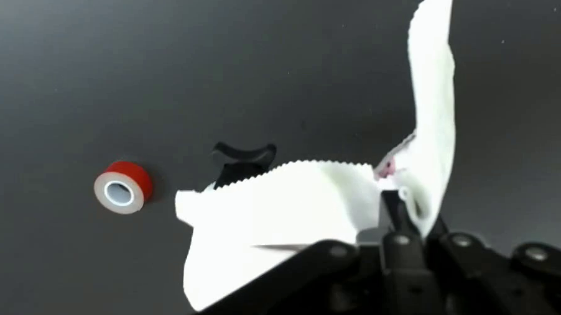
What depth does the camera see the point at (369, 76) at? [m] 0.415
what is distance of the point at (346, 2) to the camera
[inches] 15.3
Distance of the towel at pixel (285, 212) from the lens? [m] 0.184
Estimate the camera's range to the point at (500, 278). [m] 0.099
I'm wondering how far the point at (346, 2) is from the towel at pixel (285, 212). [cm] 26.1
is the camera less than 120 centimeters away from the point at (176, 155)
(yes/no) yes
